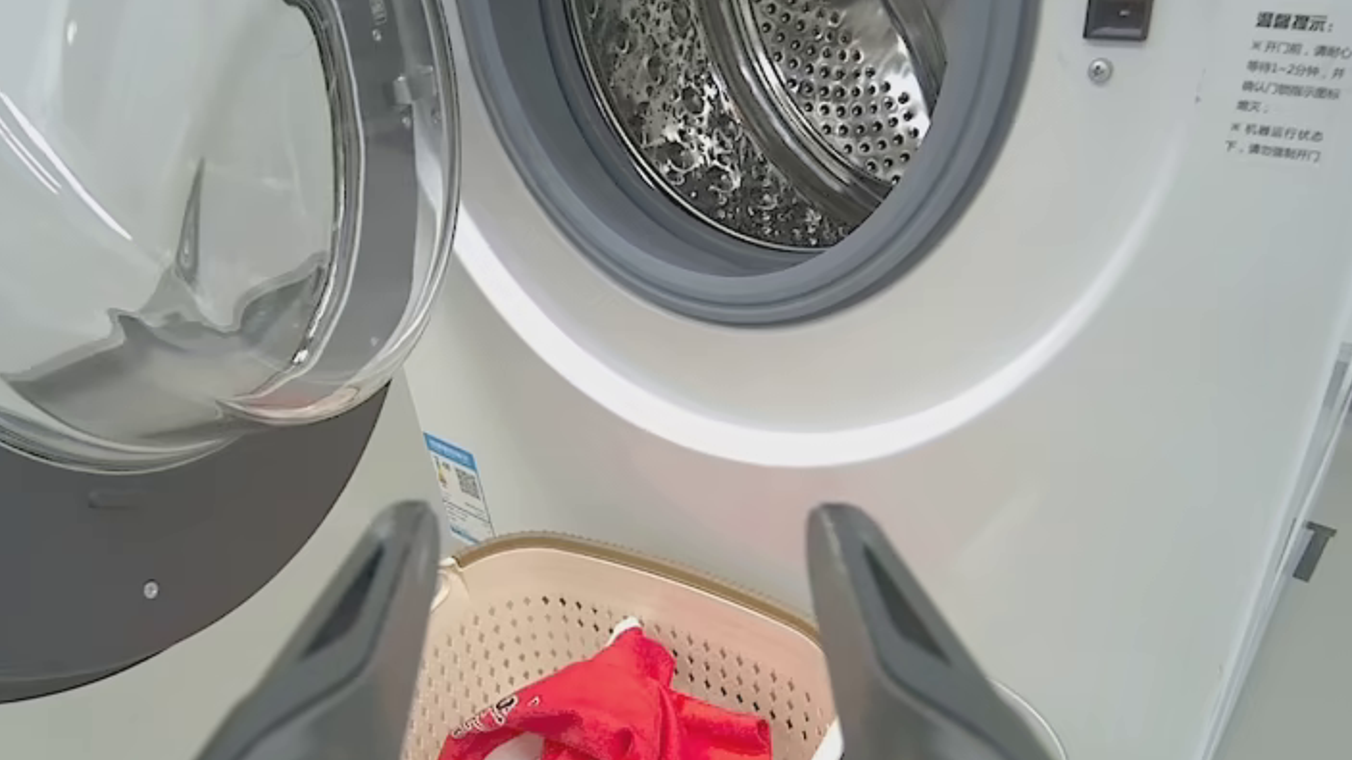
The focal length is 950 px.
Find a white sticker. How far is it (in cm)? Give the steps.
Pixel: (1299, 58)
Endpoints: (1240, 74), (1342, 101)
Size in the image = sqrt((1342 - 1240)^2 + (101 - 74)^2) = 106 px
Actual size ≈ 3.0 cm
Distance = focal length * actual size / size in the image = 950 * 3.0 / 106 = 26.9 cm
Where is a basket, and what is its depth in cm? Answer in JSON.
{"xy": [537, 593], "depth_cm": 62.0}
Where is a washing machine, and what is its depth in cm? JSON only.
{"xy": [68, 174], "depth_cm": 29.8}
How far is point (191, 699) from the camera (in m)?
0.73
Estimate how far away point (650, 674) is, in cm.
56.0
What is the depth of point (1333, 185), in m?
0.29
